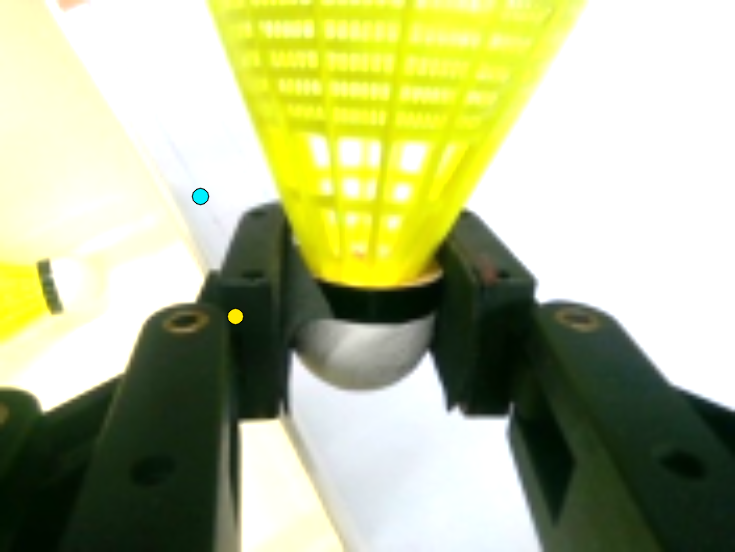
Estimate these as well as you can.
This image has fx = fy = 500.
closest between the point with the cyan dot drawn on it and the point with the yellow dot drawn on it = point with the yellow dot drawn on it
